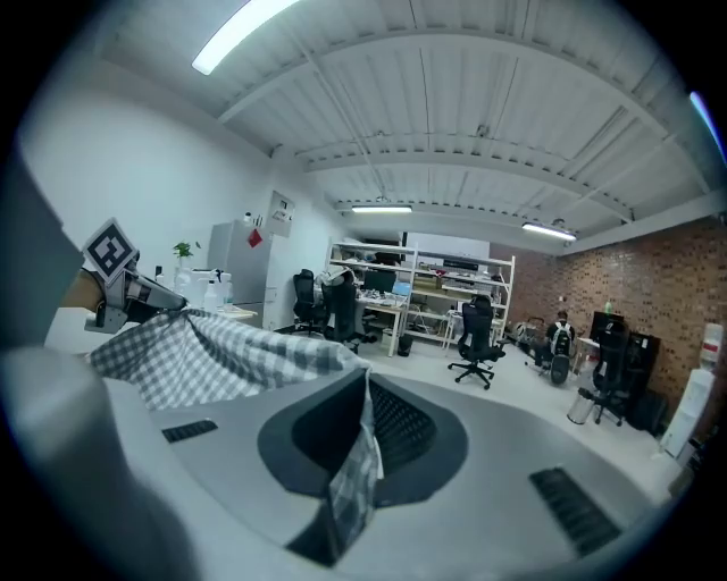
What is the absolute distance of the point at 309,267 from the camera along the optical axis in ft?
10.555

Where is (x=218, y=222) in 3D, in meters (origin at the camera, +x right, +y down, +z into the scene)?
(-1.684, -0.773, 1.501)

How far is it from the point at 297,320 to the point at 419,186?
125.76 inches

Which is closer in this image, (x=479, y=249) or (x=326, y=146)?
(x=326, y=146)

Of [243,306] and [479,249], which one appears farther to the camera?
[479,249]

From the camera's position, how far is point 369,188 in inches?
117.37

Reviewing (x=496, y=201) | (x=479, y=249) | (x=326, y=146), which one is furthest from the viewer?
(x=479, y=249)

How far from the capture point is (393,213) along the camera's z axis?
3.760 metres

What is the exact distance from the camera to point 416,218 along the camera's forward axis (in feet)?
11.845

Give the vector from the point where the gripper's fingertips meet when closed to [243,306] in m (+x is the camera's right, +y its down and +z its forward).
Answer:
(-1.254, 0.114, 1.415)

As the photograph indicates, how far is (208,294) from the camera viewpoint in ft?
2.506

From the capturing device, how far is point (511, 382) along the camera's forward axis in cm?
173.5

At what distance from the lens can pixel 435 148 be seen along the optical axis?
64.53 inches

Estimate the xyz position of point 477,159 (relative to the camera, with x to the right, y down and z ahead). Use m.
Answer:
(1.354, -1.604, 1.545)

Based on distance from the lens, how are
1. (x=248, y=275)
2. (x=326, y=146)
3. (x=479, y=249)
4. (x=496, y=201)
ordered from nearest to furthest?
1. (x=248, y=275)
2. (x=326, y=146)
3. (x=496, y=201)
4. (x=479, y=249)

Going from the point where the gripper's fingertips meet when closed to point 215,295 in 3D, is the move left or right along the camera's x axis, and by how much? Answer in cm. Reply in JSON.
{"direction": "left", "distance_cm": 85.9}

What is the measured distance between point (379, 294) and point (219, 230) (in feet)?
8.134

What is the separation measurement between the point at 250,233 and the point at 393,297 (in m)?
2.164

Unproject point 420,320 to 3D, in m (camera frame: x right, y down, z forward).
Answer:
(1.093, 0.603, 3.306)

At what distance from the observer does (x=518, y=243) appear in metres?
2.948

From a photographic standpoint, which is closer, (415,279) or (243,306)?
(243,306)

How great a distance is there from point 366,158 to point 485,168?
145.4cm

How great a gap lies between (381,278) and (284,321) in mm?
1792

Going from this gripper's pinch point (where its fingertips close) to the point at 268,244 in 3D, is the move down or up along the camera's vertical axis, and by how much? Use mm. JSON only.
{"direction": "up", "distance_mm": 564}

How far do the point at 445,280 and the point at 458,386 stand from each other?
196.7 centimetres

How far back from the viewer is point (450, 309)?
3.094 meters

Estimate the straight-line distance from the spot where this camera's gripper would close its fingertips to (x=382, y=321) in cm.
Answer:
339.0
